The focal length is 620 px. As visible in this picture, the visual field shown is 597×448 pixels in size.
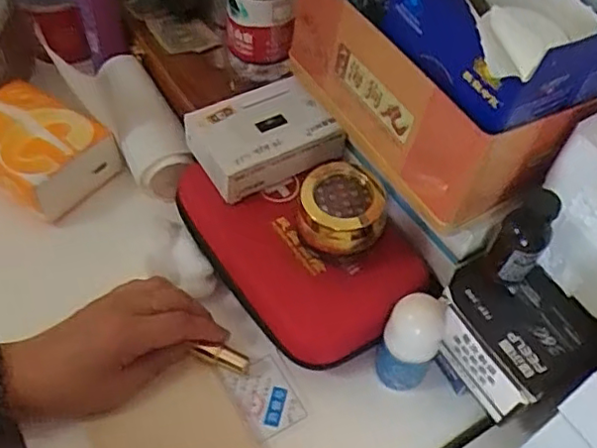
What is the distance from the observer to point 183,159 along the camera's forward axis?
20.52 inches

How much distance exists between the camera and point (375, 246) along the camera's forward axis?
45.7cm

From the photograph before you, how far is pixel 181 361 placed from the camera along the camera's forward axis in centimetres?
44.9

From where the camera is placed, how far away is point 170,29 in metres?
0.610

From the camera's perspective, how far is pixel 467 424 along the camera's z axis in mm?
455

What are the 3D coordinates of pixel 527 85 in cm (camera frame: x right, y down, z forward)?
(11.8, -7.1, 32.0)

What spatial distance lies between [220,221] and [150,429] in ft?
0.540

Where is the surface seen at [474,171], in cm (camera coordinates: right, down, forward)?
(10.9, -3.2, 38.4)

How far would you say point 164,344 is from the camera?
43.4cm

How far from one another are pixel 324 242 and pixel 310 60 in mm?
161

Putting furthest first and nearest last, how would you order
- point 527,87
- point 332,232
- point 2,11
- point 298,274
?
point 2,11
point 298,274
point 332,232
point 527,87

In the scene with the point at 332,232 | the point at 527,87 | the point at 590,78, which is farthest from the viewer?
the point at 332,232

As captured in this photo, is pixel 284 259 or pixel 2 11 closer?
pixel 284 259

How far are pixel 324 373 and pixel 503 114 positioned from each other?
0.750 ft

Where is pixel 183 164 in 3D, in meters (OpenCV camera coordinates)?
(-0.097, -0.051, 0.521)

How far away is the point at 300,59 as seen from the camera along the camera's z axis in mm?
513

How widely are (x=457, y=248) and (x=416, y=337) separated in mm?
76

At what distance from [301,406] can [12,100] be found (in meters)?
0.366

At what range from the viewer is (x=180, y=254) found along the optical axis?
1.635 feet

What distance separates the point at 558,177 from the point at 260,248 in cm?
22.5

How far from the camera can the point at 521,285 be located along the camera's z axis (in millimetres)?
412

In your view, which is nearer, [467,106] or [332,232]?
[467,106]
